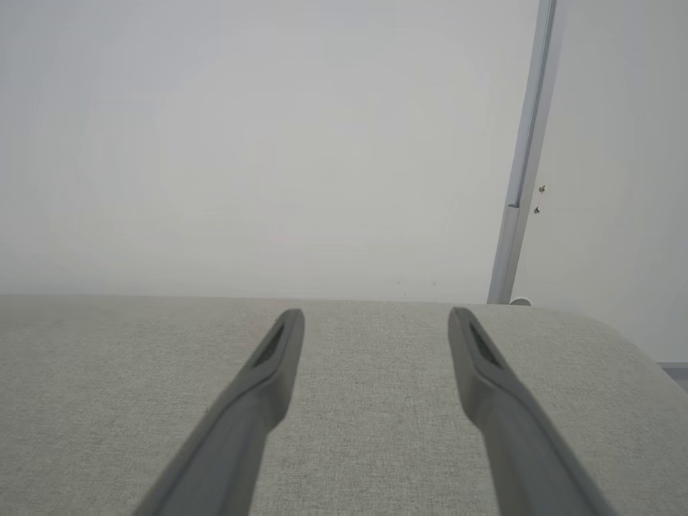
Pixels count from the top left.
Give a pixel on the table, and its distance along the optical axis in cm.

(x=52, y=394), 31.7cm

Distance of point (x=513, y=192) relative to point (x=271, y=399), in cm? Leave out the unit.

59.8

